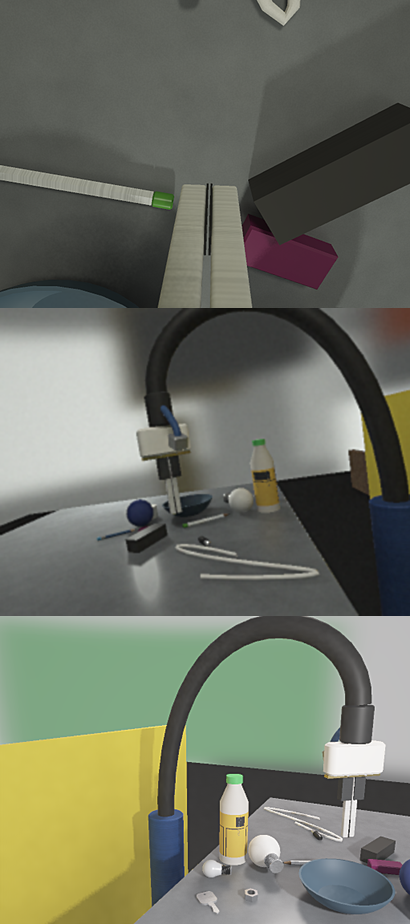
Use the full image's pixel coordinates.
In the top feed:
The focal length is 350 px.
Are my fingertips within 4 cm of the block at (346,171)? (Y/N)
N
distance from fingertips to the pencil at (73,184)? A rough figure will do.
approx. 0.08 m
